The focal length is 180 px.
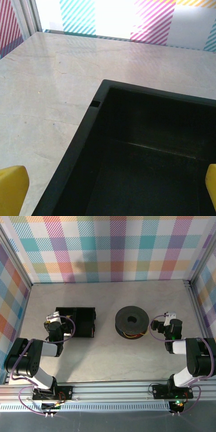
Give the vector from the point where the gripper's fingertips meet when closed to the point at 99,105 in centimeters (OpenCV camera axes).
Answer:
(-1.1, -3.8, 5.6)

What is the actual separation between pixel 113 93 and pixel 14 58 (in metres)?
0.27

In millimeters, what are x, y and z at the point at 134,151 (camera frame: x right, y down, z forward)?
(30, 49, 195)

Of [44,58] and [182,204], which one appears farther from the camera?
[44,58]

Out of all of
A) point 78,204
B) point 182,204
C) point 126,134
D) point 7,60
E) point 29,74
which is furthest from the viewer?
point 7,60

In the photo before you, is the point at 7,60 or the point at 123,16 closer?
the point at 7,60

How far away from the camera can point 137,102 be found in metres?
0.17

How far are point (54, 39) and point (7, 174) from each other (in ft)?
1.26

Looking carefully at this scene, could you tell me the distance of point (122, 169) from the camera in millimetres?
179

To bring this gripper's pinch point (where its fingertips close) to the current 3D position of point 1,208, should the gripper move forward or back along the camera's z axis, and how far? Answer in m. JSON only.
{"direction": "back", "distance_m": 0.017}

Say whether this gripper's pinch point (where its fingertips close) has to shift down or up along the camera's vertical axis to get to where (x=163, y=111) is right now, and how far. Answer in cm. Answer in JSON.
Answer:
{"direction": "up", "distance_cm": 3.2}

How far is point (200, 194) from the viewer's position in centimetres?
15.8

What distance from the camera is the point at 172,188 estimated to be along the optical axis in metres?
0.17

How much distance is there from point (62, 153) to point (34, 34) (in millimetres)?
345

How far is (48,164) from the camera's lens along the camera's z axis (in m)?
0.19

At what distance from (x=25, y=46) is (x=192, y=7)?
0.36m

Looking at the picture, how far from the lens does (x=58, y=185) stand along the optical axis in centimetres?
9.9

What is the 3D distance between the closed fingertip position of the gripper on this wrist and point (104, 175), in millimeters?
89

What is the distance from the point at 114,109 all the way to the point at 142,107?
0.096ft

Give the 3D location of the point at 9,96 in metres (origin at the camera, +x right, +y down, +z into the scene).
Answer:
(-0.144, -0.017, 0.263)

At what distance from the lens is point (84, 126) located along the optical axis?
0.13 meters

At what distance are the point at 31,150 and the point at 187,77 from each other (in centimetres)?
26.9

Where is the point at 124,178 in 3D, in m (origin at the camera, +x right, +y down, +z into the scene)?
(0.016, 0.069, 0.173)

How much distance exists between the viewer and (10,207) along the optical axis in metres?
0.08

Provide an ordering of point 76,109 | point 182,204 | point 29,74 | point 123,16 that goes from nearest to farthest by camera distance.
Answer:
1. point 182,204
2. point 76,109
3. point 29,74
4. point 123,16

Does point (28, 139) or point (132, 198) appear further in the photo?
point (28, 139)

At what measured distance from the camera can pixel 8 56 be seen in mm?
347
